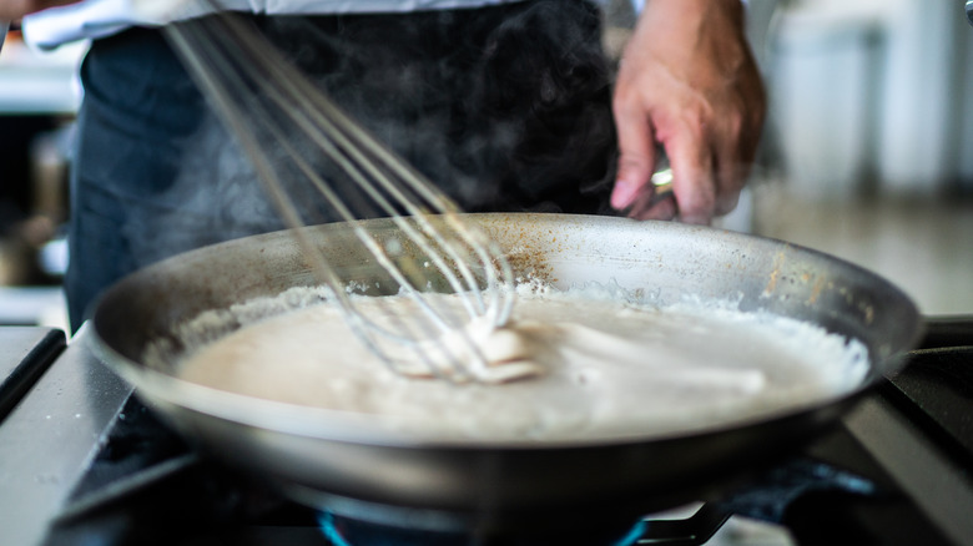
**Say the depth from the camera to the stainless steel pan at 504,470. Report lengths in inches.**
Approximately 17.1 inches.

